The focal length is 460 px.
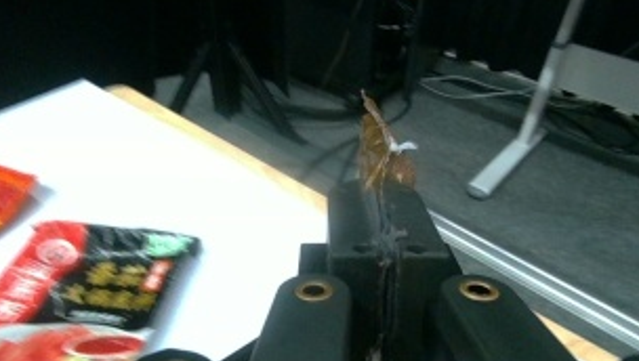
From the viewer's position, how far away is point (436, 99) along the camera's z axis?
1911mm

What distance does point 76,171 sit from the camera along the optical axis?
20.38 inches

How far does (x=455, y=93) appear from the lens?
1.929 m

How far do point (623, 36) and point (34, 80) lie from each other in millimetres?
1812

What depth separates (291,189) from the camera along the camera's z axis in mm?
510

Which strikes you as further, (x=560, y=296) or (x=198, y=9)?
(x=198, y=9)

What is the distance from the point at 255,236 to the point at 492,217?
111.3cm

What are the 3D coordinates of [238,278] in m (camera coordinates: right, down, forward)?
(-0.072, 0.088, 0.406)

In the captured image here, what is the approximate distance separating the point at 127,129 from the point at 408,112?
1403 millimetres

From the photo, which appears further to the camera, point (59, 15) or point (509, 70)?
point (509, 70)

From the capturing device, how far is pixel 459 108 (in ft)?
6.092

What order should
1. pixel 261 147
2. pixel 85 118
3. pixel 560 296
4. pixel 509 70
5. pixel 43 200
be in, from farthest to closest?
pixel 509 70 → pixel 261 147 → pixel 560 296 → pixel 85 118 → pixel 43 200

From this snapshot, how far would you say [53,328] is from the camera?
336mm

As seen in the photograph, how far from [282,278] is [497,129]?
1545mm

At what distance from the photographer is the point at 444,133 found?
5.664 feet

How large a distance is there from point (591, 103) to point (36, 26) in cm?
196.7

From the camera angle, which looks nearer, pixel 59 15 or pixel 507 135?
pixel 59 15

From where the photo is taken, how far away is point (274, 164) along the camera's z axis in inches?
60.77

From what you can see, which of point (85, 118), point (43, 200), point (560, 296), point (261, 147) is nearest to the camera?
point (43, 200)

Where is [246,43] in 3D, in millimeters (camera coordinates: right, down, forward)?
(-253, -480, 1619)

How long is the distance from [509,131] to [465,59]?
0.547 metres

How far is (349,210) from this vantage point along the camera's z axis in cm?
9.7

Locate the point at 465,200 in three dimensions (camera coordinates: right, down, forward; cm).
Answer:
(46.2, 6.4, 143.9)
